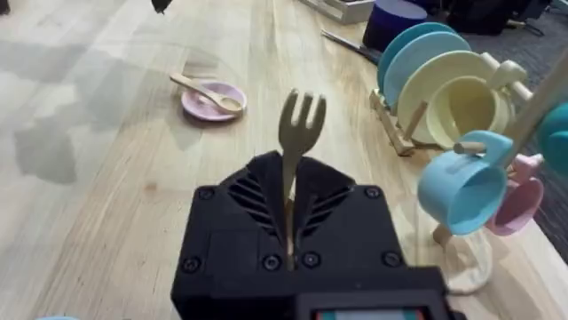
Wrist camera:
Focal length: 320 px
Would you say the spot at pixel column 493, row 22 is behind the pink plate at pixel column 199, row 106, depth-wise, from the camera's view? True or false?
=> True
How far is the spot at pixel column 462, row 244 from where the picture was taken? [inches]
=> 11.6 in
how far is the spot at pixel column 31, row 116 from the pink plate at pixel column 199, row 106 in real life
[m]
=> 0.179 m
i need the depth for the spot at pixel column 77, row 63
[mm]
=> 455 mm
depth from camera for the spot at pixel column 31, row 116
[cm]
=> 35.6 cm
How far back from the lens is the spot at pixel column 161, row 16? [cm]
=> 63.7 cm
